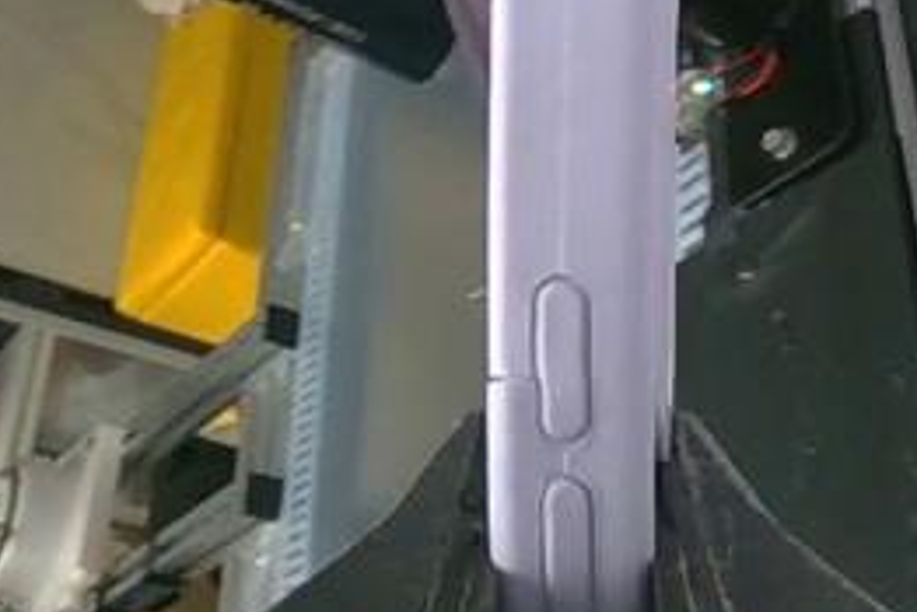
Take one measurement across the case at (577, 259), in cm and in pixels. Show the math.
True size ~ 1.3 cm
Edge pixels: (486, 258), (672, 261)
Size in pixels = sqrt((672 - 486)**2 + (261 - 258)**2) = 186 px
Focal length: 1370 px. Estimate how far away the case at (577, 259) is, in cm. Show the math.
Distance = focal length * true size / size in pixels = 1370 * 1.3 / 186 = 9.6 cm
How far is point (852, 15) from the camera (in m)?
0.567
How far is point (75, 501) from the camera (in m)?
1.044
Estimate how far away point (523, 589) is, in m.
0.096
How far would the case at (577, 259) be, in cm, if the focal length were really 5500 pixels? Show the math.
Distance = focal length * true size / size in pixels = 5500 * 1.3 / 186 = 38.4 cm
